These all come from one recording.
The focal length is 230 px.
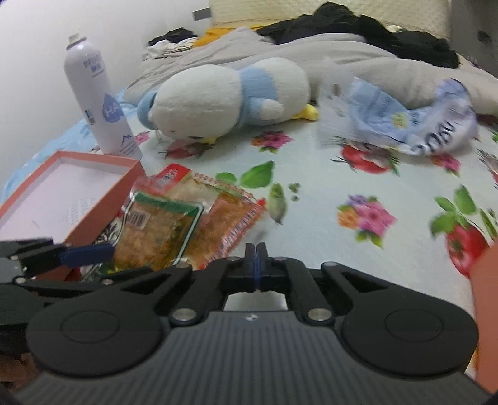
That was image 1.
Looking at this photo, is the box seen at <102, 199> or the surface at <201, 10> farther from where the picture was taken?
the surface at <201, 10>
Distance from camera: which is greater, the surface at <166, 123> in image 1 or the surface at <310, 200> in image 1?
the surface at <166, 123> in image 1
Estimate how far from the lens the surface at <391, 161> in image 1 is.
24.9 cm
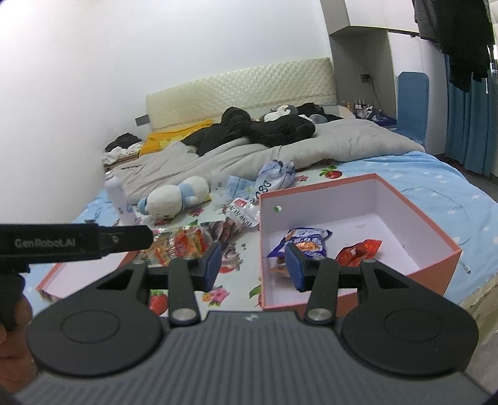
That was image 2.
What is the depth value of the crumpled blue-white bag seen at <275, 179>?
75.1 cm
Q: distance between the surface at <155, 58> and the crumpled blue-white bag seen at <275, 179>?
198.2 cm
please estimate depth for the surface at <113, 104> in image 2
202.1 cm
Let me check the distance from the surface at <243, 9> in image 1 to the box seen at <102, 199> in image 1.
171.6 cm
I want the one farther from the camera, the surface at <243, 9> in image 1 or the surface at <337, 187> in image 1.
the surface at <243, 9> in image 1
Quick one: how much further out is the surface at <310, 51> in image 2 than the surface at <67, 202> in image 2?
51.3 cm
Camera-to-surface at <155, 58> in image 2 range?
185.9 cm
